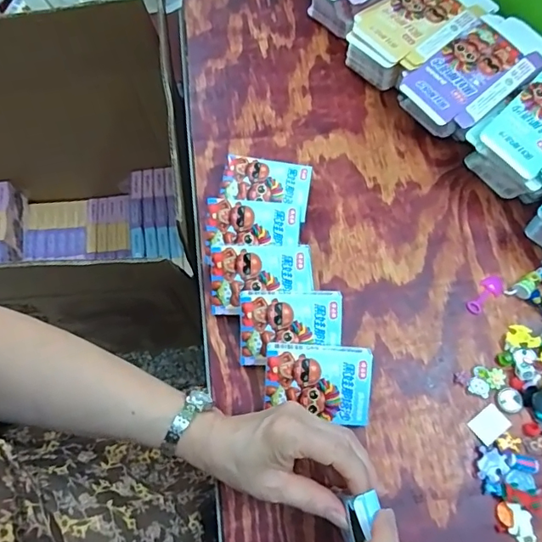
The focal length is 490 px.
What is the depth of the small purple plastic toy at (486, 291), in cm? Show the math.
Edges: (466, 308), (501, 278)
Physical size ≈ 4.6 cm
Size in pixels = √((501 - 466)² + (308 - 278)²) = 46 px
Depth = focal length · physical size / size in pixels = 490 · 4.6 / 46 = 49.0 cm
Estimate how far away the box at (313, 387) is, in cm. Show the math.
Edges: (264, 385), (371, 385)
Physical size ≈ 9.5 cm
Size in pixels = 371 - 264 = 107 px
Depth = focal length · physical size / size in pixels = 490 · 9.5 / 107 = 43.5 cm
